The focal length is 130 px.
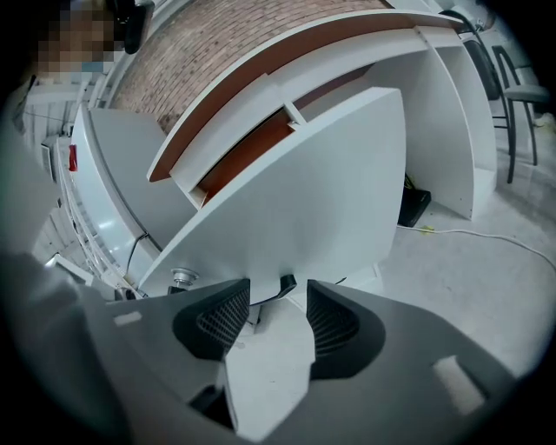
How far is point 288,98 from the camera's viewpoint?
19.4 cm

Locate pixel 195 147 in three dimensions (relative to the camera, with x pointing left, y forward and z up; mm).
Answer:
(178, 243, 153)

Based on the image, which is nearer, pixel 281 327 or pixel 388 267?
pixel 388 267

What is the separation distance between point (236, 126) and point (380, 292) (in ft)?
2.177

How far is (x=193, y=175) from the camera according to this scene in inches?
10.58

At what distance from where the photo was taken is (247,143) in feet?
0.916

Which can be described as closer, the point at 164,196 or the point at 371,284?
the point at 371,284

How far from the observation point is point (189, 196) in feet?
0.959

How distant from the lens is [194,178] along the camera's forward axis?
0.272 meters

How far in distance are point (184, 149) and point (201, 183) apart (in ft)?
0.344

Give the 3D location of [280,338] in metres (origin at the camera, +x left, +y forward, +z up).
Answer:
(-0.014, 0.473, -0.553)

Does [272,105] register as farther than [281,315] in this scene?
No

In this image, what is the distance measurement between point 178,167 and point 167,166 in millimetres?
27

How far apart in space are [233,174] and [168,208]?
424 millimetres

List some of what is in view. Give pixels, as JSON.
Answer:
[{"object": "panel", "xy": [295, 201]}, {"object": "black clip", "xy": [285, 284]}, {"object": "small metal lock cylinder", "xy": [182, 279]}]

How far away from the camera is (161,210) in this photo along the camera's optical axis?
18.03 inches

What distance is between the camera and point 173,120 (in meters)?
0.654

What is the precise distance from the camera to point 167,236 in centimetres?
43.6
